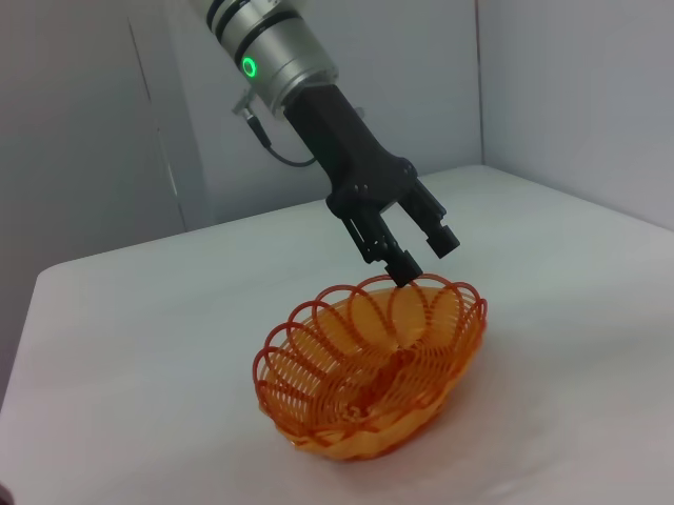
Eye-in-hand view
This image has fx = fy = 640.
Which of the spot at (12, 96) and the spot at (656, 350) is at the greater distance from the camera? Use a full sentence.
Of the spot at (12, 96) and the spot at (656, 350), the one with the larger depth is the spot at (12, 96).

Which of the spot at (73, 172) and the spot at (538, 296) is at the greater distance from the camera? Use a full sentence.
Of the spot at (73, 172) and the spot at (538, 296), the one with the larger depth is the spot at (73, 172).

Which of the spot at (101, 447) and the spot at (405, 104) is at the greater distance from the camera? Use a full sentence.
Of the spot at (101, 447) and the spot at (405, 104), the one with the larger depth is the spot at (405, 104).

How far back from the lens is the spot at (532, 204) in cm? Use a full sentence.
The depth of the spot at (532, 204) is 72.1 cm.

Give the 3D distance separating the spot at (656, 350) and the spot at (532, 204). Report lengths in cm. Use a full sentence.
From the spot at (656, 350) to the spot at (532, 204) it is 31.9 cm.

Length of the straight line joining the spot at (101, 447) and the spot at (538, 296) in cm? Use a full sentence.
The straight-line distance between the spot at (101, 447) and the spot at (538, 296) is 34.4 cm.

